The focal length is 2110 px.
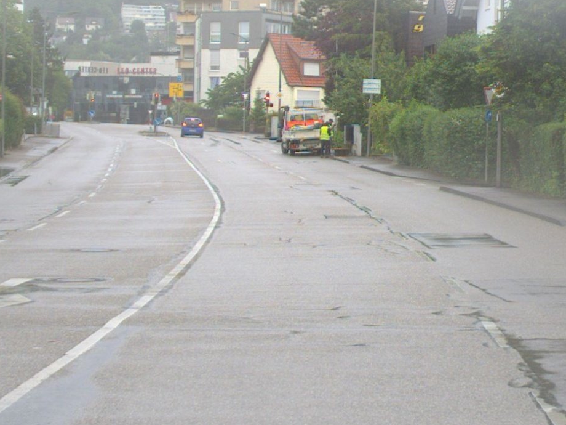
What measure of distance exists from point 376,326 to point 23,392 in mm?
5294

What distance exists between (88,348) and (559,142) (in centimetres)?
3882

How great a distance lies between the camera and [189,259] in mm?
27494

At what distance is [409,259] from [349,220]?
10.8 metres

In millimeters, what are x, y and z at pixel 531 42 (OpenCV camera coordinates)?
(6676, -4514, 56252)

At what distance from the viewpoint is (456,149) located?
73522 mm

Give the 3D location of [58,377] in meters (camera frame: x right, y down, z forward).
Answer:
(-1.46, 1.07, 13.92)

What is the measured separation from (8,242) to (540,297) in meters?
12.7

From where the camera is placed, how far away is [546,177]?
2265 inches

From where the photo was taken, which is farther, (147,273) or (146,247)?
(146,247)

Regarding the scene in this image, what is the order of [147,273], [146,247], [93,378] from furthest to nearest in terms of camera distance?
[146,247] > [147,273] > [93,378]

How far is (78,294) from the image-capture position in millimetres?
21663

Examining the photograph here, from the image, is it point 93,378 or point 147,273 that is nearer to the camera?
point 93,378

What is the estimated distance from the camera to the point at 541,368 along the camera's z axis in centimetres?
1474

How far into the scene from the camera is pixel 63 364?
1496 centimetres

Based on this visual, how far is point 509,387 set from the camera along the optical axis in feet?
44.7

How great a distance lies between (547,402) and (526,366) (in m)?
2.25

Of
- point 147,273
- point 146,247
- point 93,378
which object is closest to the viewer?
point 93,378

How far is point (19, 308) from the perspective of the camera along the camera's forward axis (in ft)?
64.8

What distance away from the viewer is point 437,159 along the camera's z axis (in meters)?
78.9

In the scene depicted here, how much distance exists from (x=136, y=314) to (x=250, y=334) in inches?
75.2

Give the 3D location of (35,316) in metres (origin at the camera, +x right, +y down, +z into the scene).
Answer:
(-2.19, 0.91, 18.88)
